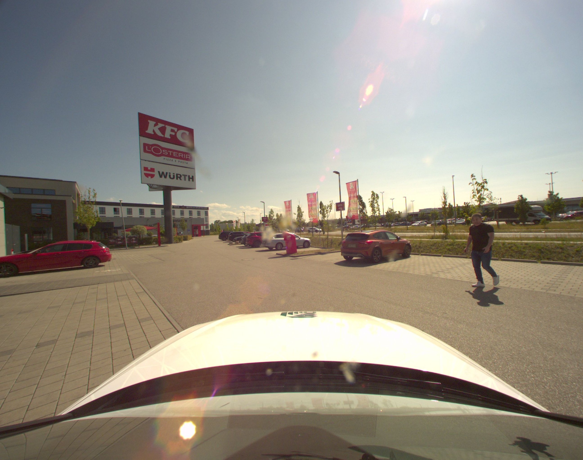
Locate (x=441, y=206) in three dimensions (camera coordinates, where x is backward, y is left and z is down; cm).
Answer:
(-2273, -1519, -227)

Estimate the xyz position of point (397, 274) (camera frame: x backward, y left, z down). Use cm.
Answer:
(-723, -337, 150)

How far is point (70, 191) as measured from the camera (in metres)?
31.0

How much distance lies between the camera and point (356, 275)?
24.3ft

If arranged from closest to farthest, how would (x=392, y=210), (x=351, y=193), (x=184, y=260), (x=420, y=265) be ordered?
(x=420, y=265)
(x=184, y=260)
(x=351, y=193)
(x=392, y=210)

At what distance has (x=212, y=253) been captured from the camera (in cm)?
1830

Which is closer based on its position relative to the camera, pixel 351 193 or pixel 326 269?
pixel 326 269

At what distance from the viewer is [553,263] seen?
319 inches

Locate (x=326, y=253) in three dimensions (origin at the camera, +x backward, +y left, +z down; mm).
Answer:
(-14354, -2055, 1642)

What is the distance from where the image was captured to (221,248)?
938 inches

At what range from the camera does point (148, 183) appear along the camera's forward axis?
32715 mm

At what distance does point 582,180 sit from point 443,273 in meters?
9.23

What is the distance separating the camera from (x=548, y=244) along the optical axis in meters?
13.4

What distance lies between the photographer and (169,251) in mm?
23025

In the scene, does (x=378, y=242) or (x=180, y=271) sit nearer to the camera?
(x=180, y=271)

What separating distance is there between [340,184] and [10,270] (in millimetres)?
18440

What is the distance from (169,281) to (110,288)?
5.01ft

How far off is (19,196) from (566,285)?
146ft

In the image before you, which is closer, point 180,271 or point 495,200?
point 180,271

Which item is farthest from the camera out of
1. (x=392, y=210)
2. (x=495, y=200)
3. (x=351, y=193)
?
(x=392, y=210)

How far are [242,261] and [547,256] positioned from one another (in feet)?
58.1

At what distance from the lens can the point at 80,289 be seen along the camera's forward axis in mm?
6706

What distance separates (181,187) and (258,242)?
21.9 metres
